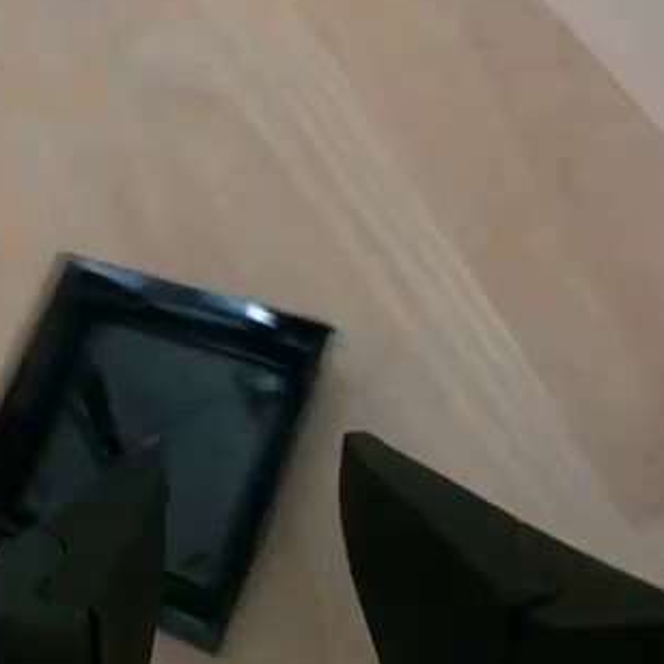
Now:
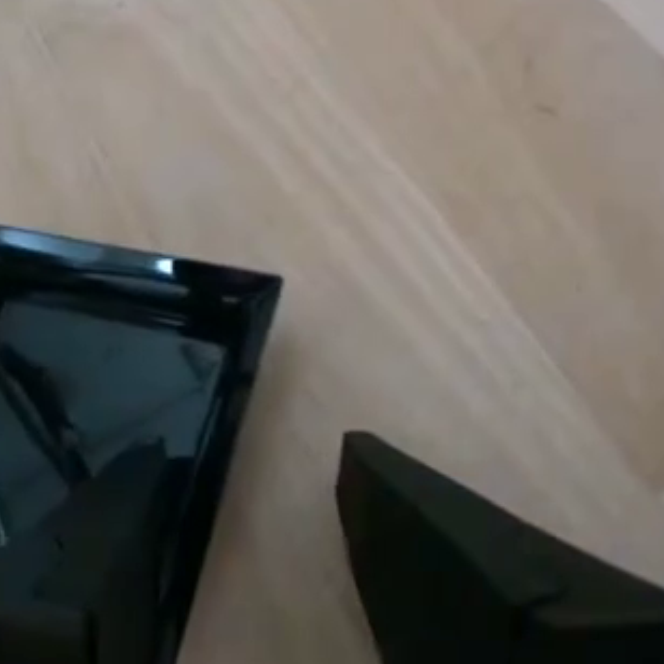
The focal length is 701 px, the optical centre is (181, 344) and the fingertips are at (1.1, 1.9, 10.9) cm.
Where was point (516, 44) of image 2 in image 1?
[556, 135]
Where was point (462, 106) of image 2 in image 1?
[503, 186]
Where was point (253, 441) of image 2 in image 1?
[303, 461]
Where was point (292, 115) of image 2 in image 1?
[354, 182]
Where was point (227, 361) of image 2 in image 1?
[286, 392]
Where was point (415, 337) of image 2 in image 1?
[445, 383]
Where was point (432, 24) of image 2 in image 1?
[483, 111]
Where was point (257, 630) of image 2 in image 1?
[296, 617]
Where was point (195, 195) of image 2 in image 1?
[265, 246]
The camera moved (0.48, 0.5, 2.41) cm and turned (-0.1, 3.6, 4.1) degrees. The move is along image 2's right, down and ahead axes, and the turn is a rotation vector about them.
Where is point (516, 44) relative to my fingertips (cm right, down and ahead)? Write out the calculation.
In image 1: (556, 135)
Lens distortion: small
Without the rotation = (556, 135) rotated by (0.1, -3.6, -4.1) degrees = (486, 116)
Parallax in y = 116 − 44 = 72 px
Pixels from centre = 116 − 344 = -228 px
Depth = (focal length × move down − pixels from centre × move ahead) / parallax = (701 × 0.5 − (-228) × 2.41) / 72 = (350.5 − (-549.48)) / 72 = 899.98 / 72 = 12.5 cm
Right of the camera = (x − centre x) × depth / focal length = (516 − 181) × 12.5 / 701 = 6.0 cm
Down from the camera = (y − centre y) × depth / focal length = (44 − 344) × 12.5 / 701 = -5.3 cm
Offset = (right, down, depth) − fingertips = (6.0, -5.3, 12.5) − (1.1, 1.9, 10.9) = (4.9, -7.2, 1.6) cm
Between the fingers? no
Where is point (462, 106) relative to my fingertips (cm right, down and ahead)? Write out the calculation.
In image 1: (503, 186)
Lens distortion: small
Without the rotation = (503, 186) rotated by (0.1, -3.6, -4.1) degrees = (440, 168)
Parallax in y = 168 − 106 = 62 px
Pixels from centre = 168 − 344 = -176 px
Depth = (focal length × move down − pixels from centre × move ahead) / parallax = (701 × 0.5 − (-176) × 2.41) / 62 = (350.5 − (-424.16)) / 62 = 774.66 / 62 = 12.5 cm
Right of the camera = (x − centre x) × depth / focal length = (462 − 181) × 12.5 / 701 = 5.0 cm
Down from the camera = (y − centre y) × depth / focal length = (106 − 344) × 12.5 / 701 = -4.2 cm
Offset = (right, down, depth) − fingertips = (5.0, -4.2, 12.5) − (1.1, 1.9, 10.9) = (3.9, -6.1, 1.6) cm
Between the fingers? no
